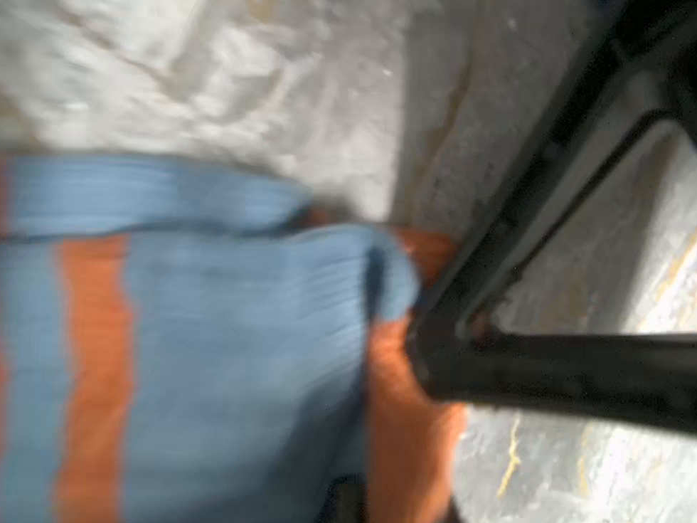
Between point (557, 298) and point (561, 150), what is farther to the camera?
point (557, 298)

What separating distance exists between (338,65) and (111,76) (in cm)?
4.1

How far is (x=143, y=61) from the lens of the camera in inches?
3.50

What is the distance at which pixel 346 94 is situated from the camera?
9.5 centimetres

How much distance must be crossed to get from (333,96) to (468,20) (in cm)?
3.2

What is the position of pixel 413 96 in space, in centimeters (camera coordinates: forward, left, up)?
(9.7, -1.4, 3.2)

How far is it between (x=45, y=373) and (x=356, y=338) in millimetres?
55

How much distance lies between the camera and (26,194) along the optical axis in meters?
0.085

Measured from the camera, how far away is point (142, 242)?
0.089m

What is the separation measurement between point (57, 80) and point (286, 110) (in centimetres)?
3.9

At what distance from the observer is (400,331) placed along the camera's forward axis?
98 millimetres

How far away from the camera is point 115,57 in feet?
0.290

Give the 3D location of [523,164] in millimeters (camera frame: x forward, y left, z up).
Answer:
(74, -28, 15)

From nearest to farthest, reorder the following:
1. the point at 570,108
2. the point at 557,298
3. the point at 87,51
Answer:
the point at 570,108 → the point at 87,51 → the point at 557,298

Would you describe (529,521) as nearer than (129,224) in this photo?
No

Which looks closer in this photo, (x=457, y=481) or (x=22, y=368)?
(x=22, y=368)

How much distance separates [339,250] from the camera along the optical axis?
0.095m

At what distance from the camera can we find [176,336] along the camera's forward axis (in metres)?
0.092

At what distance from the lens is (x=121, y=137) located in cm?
9.1

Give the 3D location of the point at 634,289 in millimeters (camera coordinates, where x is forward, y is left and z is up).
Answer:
(116, -73, -7)

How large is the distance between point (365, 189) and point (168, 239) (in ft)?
0.126

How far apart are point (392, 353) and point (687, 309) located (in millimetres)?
84

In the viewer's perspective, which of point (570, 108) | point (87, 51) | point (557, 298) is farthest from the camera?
point (557, 298)
